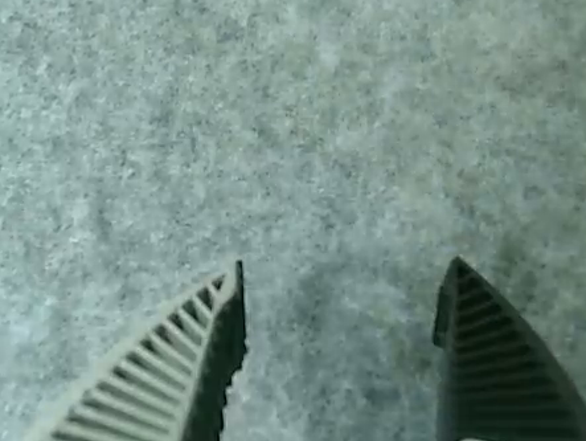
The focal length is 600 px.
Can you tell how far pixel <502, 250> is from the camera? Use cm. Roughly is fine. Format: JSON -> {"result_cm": 14}
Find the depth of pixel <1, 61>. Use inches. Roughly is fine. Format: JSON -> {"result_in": 6}
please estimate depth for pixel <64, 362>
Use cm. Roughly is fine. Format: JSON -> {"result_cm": 15}
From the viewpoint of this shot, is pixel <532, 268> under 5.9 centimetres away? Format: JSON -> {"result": false}
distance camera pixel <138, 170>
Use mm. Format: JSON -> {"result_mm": 151}
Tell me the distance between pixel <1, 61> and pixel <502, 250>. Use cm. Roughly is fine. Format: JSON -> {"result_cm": 14}
